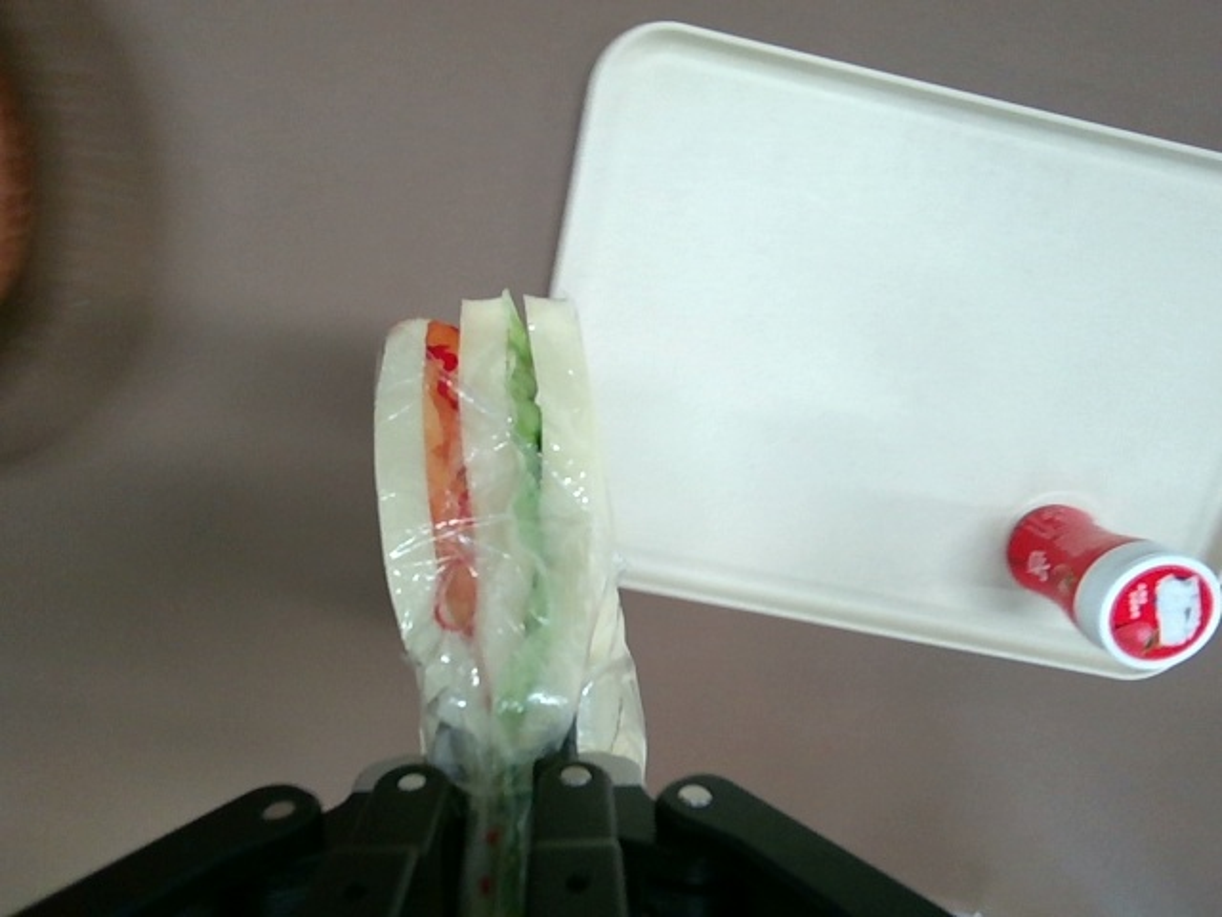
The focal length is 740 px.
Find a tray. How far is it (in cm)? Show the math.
Position in the image: (860, 344)
Endpoints: (853, 629), (953, 92)
Span in pixels = √((953 - 853)² + (629 - 92)²) = 546 px
Actual span ≈ 27.1 cm
Distance from the camera = focal length × actual span / span in pixels = 740 × 27.1 / 546 = 36.7 cm
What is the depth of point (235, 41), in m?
0.334
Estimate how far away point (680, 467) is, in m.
0.380
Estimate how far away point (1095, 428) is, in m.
0.379
